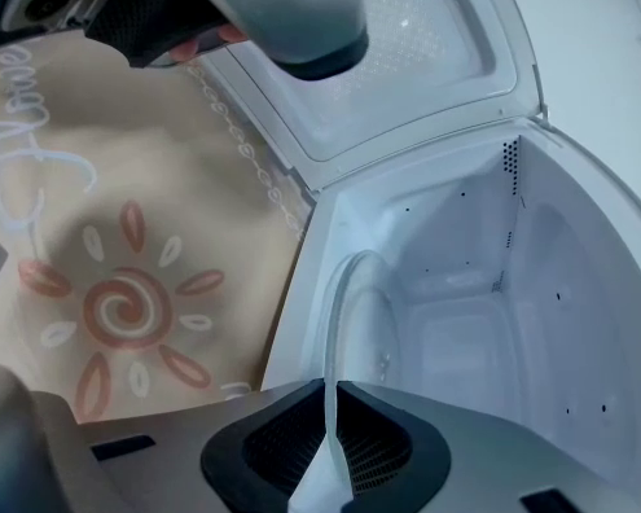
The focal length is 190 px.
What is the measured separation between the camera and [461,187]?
0.161m

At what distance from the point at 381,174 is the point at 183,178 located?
0.514 ft

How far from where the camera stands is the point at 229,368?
0.106 meters

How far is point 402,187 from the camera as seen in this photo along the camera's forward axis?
0.173 meters

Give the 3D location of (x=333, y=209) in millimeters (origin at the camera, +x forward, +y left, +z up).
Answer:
(181, -12, 44)

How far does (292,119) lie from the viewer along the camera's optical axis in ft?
0.528

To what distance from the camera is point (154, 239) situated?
96 mm

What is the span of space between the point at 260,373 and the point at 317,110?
21.3 centimetres

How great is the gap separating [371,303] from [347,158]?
5.58 inches

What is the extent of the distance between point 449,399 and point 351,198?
30.6 centimetres

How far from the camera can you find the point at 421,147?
14.7 centimetres

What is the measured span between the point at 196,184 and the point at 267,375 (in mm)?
135

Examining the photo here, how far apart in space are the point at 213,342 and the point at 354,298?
11.7cm

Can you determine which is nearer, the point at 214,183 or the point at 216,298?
the point at 216,298

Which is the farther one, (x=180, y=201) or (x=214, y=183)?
(x=214, y=183)

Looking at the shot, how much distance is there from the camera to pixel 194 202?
12.3cm

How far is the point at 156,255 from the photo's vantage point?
9.4 cm

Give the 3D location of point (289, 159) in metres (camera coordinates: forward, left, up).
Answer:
(0.187, 0.031, 0.095)

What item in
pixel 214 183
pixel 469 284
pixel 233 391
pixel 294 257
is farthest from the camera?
pixel 469 284

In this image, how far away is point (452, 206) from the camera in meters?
0.185

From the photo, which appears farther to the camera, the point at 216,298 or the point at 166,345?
the point at 216,298

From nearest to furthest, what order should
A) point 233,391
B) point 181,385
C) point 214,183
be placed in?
point 181,385, point 233,391, point 214,183

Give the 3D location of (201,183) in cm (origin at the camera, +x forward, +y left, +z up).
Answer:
(12.9, 8.5, 5.4)
